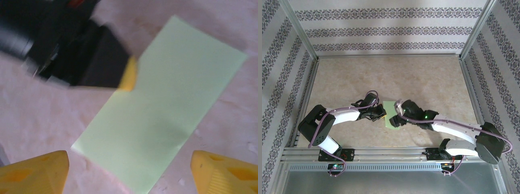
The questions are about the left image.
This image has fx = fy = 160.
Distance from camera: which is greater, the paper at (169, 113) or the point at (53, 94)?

the point at (53, 94)

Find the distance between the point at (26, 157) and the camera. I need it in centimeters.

22.4 centimeters

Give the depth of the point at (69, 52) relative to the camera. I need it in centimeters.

12.6 centimeters

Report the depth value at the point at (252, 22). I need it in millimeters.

186 millimeters

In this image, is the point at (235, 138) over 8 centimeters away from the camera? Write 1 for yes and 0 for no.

1

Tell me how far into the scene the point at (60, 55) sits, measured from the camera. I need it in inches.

4.8 inches

